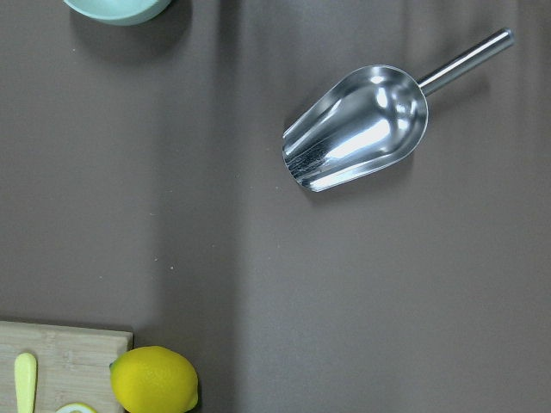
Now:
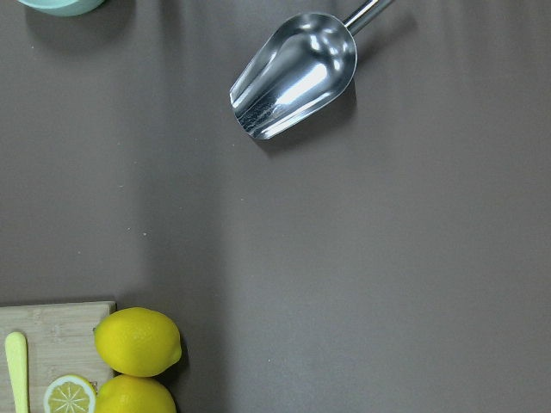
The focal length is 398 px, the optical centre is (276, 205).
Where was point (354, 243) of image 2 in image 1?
[389, 308]
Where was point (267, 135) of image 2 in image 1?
[316, 187]
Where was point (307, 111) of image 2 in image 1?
[363, 169]
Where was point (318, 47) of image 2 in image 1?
[384, 102]
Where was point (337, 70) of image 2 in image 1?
[402, 129]
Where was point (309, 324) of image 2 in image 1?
[330, 385]
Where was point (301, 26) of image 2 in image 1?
[370, 78]
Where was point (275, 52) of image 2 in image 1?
[338, 100]
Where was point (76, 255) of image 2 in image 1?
[97, 280]
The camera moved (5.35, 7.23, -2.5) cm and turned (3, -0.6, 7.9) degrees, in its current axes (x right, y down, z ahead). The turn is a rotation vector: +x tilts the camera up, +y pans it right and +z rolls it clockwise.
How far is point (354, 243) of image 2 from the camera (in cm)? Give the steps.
Same point in image 1: (389, 308)
Lens distortion: small
Without the rotation = (389, 308) rotated by (-3, 0.6, -7.9) degrees = (410, 314)
Disparity in y = 314 - 243 = 71 px
Pixels from centre = 314 - 205 = 109 px
Depth = (focal length * move down - pixels from centre * move ahead) / disparity = (398 * 7.23 - 109 * (-2.5)) / 71 = (2877.54 - (-272.5)) / 71 = 3150.04 / 71 = 44.4 cm
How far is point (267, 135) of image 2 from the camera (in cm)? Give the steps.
Same point in image 1: (316, 187)
Lens distortion: small
Without the rotation = (316, 187) rotated by (-3, 0.6, -7.9) degrees = (319, 202)
Disparity in y = 202 - 135 = 67 px
Pixels from centre = 202 - 205 = -3 px
Depth = (focal length * move down - pixels from centre * move ahead) / disparity = (398 * 7.23 - (-3) * (-2.5)) / 67 = (2877.54 - 7.5) / 67 = 2870.04 / 67 = 42.8 cm
